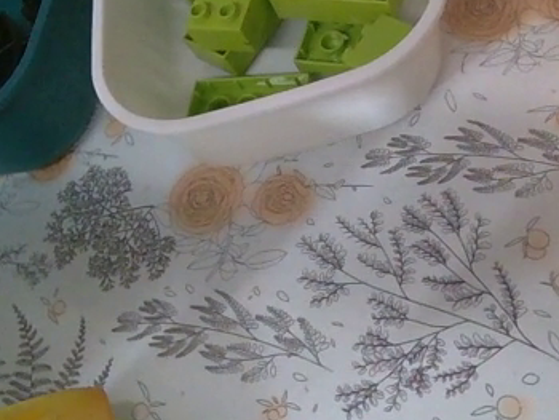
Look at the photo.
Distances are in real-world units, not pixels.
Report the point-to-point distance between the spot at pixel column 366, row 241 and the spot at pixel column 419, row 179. approximately 3.8 cm
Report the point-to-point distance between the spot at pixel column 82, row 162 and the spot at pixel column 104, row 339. approximately 10.4 cm
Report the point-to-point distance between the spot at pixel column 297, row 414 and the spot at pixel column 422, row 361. approximately 5.7 cm
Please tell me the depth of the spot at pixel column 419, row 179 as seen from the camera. approximately 28.4 cm
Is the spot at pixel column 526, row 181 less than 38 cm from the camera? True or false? true
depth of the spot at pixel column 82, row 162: approximately 36.0 cm
